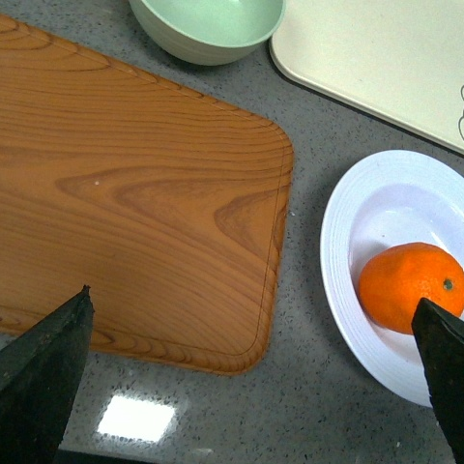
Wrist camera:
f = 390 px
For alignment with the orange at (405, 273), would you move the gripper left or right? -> I'd say right.
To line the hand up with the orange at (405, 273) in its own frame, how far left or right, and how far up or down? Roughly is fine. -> In the end effector's frame, pointing the fingers straight at the orange at (405, 273) calls for a shift of 5 in right and 4 in down.
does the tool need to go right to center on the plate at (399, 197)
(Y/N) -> Y.
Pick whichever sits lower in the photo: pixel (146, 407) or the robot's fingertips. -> Pixel (146, 407) is lower in the photo.
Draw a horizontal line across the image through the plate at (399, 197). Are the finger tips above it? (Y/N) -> N.
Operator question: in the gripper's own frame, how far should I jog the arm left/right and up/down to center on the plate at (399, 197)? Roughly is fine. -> The in-plane displacement from the gripper axis to the plate at (399, 197) amounts to 6 in right and 3 in down.
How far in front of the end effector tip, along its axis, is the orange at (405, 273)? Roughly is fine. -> Approx. 6 in.
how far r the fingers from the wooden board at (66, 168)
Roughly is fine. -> It measures 8 in.
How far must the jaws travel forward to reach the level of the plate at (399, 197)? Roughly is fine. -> Around 10 in forward.
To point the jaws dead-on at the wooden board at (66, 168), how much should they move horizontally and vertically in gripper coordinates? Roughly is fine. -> It's 4 in left and 1 in down in the gripper's frame.
